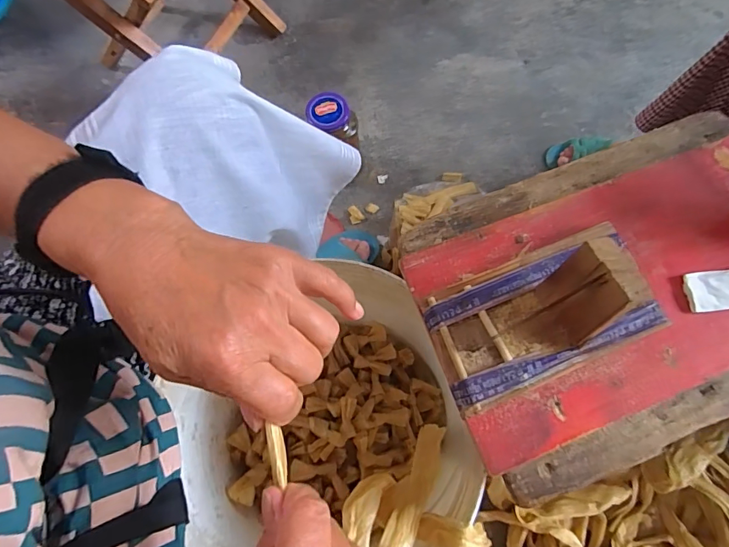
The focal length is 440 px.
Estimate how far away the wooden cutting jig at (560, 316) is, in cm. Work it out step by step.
Opposite edges: (442, 363), (642, 273)
Actual span ≈ 14.3 cm
Span in pixels = sqrt((642 - 442)^2 + (363 - 273)^2) = 219 px
Depth = focal length * actual span / span in pixels = 440 * 14.3 / 219 = 28.7 cm
